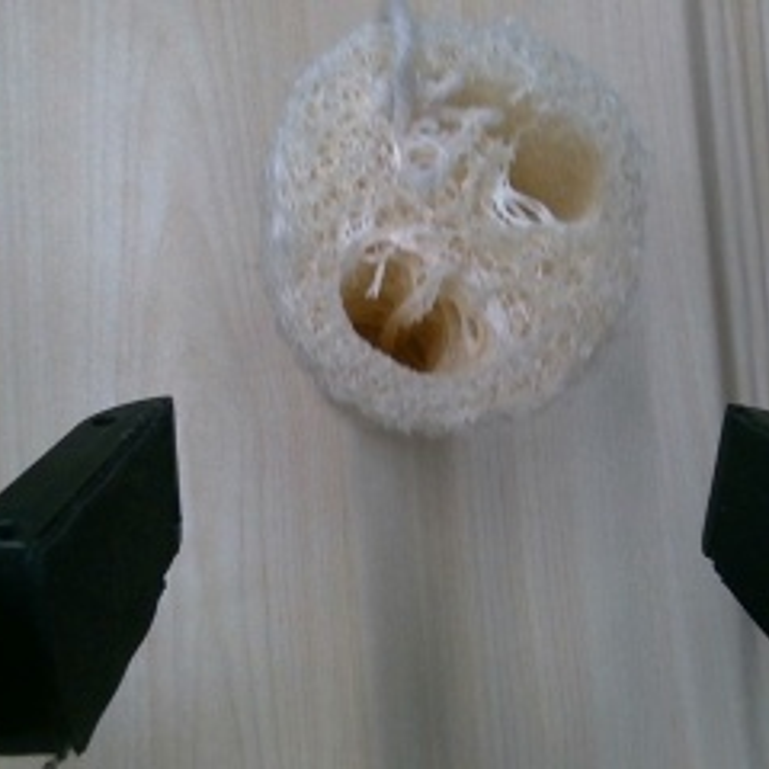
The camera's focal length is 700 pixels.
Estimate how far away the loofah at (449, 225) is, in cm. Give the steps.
Real size ≈ 5.6 cm
Edges: (272, 219), (640, 232)
Size in the image = √((640 - 272)² + (232 - 219)²) = 368 px
Distance from the camera = focal length · real size / size in the image = 700 · 5.6 / 368 = 10.7 cm
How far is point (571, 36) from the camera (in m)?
0.18
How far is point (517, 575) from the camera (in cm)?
18.0
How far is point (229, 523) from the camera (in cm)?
17.9
